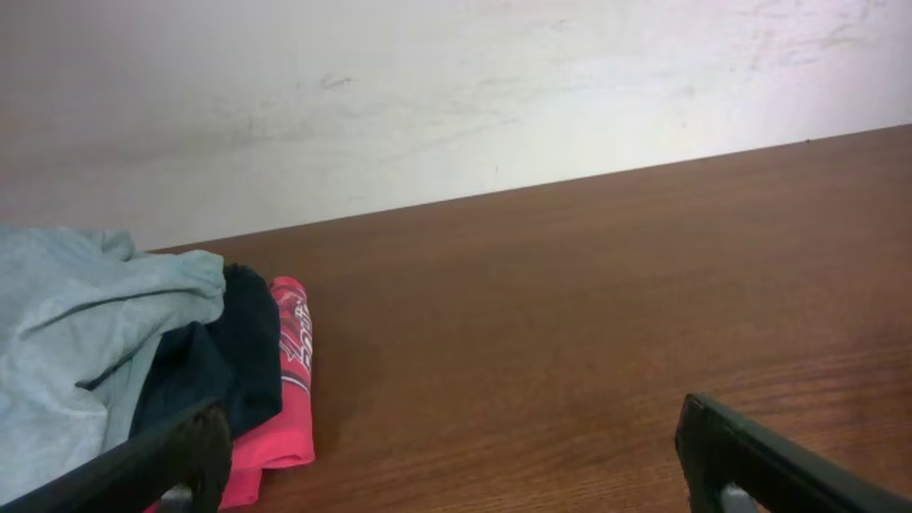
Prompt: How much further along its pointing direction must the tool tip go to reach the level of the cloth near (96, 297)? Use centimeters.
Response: 14.8

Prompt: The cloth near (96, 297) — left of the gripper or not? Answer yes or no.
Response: yes

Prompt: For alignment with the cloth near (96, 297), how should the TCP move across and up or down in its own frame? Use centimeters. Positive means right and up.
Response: (-20.1, -6.0)

